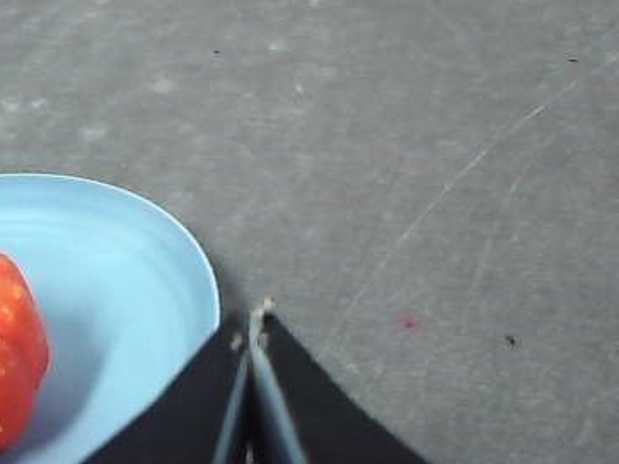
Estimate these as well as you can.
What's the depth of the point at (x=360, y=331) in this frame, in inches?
Roughly 11.8 in.
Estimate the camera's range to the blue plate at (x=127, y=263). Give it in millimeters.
Roughly 321 mm.
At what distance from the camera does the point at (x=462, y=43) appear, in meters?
Roughly 0.501 m.
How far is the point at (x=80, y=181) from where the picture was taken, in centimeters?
Roughly 33.6 cm.
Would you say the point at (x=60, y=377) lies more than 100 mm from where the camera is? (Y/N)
Y.
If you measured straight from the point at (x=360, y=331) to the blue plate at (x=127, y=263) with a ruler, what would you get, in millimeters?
Roughly 102 mm.
